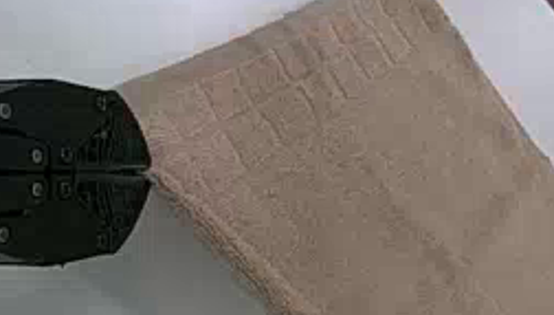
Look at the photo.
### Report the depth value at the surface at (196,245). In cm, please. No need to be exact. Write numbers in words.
Twenty-four centimetres.

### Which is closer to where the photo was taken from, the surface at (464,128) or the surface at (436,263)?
The surface at (436,263).

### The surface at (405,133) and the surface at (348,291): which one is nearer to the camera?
The surface at (348,291).

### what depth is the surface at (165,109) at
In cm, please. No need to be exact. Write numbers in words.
Twenty-five centimetres.

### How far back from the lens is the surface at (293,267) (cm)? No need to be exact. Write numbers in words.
Twenty-five centimetres.

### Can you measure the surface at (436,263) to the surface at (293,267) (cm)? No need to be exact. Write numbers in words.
Eleven centimetres.

